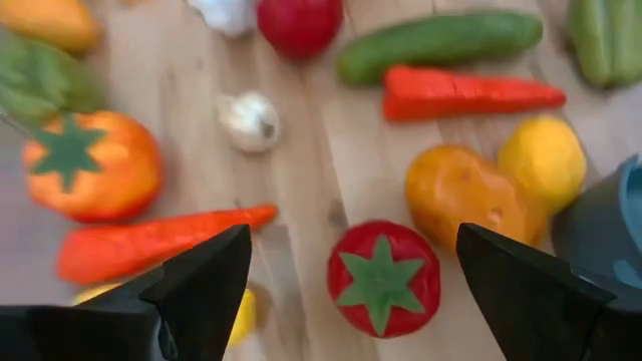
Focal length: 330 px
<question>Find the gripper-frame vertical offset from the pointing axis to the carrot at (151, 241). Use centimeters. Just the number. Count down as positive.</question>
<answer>5.6</answer>
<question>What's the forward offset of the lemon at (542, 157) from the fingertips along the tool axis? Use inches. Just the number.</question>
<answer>4.1</answer>
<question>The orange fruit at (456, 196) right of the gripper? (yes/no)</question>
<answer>yes</answer>
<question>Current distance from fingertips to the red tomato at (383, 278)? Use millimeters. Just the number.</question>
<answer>71</answer>
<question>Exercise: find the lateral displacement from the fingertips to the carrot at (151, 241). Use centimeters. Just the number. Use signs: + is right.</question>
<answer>-12.7</answer>
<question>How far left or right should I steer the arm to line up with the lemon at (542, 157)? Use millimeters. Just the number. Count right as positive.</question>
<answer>129</answer>
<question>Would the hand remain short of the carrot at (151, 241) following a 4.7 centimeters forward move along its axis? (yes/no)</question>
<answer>yes</answer>
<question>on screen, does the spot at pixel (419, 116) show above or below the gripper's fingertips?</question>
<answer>above</answer>
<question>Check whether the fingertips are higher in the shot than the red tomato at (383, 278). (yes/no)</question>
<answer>yes</answer>
